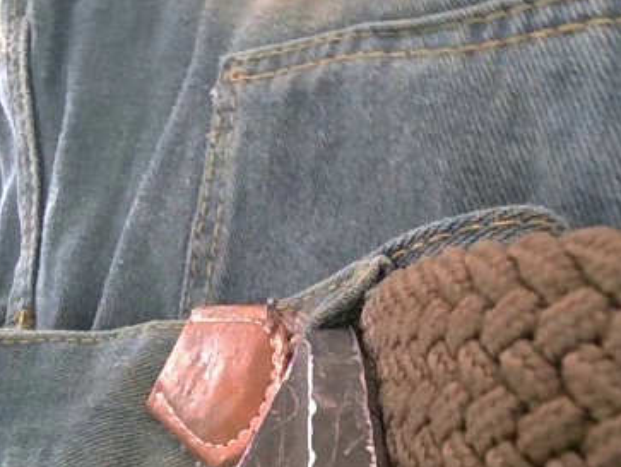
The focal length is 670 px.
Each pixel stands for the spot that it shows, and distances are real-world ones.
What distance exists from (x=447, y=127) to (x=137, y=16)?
12.1cm

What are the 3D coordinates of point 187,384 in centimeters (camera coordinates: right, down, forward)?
(-2.2, 2.7, 12.1)

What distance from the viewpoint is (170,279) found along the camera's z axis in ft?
0.563

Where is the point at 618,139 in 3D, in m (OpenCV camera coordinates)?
(0.048, -0.015, 0.104)

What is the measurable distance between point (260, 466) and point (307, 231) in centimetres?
7.9

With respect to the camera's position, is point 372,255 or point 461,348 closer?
point 461,348

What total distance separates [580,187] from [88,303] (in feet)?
0.466

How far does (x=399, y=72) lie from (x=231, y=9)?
0.063 m

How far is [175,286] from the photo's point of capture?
17.0cm

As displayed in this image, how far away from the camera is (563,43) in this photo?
0.113m

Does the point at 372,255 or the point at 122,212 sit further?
the point at 122,212

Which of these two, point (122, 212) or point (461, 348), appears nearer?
point (461, 348)

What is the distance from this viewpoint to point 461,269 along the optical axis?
77 millimetres

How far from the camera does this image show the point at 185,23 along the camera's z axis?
0.191 meters

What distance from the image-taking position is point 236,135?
0.163 metres

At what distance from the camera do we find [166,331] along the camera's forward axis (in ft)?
0.463

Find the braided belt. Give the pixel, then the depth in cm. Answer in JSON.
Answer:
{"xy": [604, 375], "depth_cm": 5.9}

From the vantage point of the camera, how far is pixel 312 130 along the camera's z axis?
149mm
